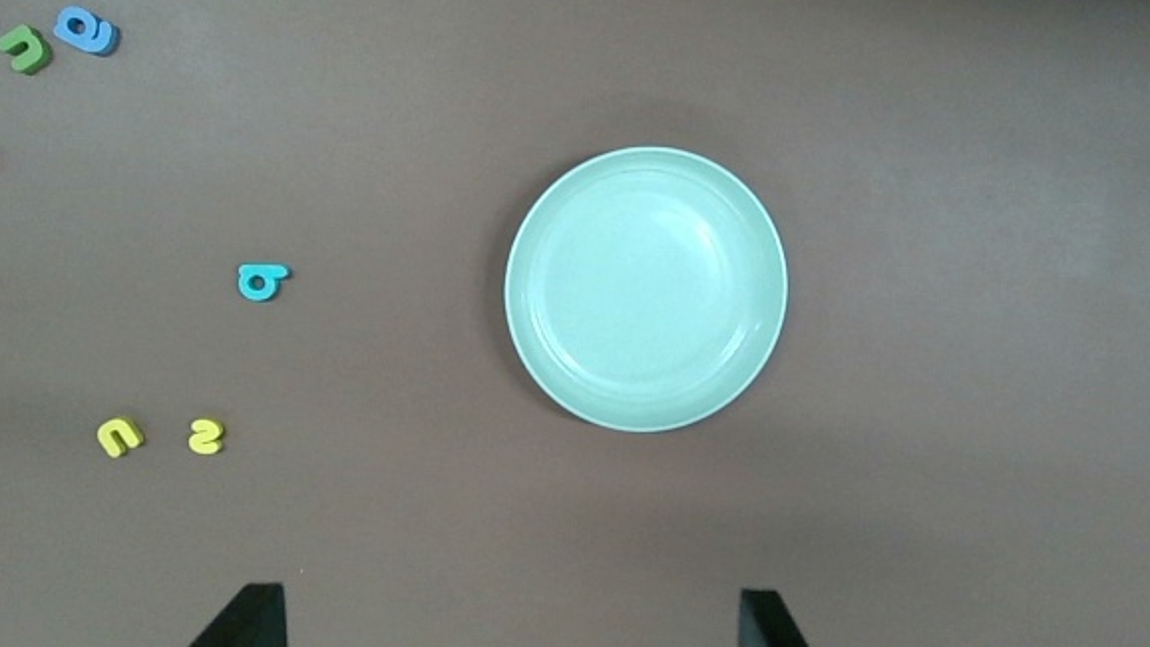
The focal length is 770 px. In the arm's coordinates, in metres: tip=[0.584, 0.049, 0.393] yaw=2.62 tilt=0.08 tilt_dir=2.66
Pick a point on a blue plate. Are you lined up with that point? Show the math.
Blue plate: at (647, 263)
Going straight down, the gripper lands at: (504, 347)
Offset right in the picture ≈ 0.103 m
Offset up in the picture ≈ 0.059 m
Picture right, in the arm's axes = (cos(yaw), sin(yaw)) = (cos(2.62), sin(2.62)) = (-0.867, 0.498)
Picture up, in the arm's axes = (-sin(yaw), cos(yaw)) = (-0.498, -0.867)
Move = offset right × picture right + offset up × picture up = 0.103 × (-0.867, 0.498) + 0.059 × (-0.498, -0.867) = (-0.119, 0.000) m
Goal = tip + move = (0.584, 0.049) + (-0.119, 0.000) = (0.465, 0.049) m
Length of the move = √((-0.119)² + 0.000²) = 0.119 m
Lined up (within 0.02 m)? 0.119 ≥ 0.02, so no
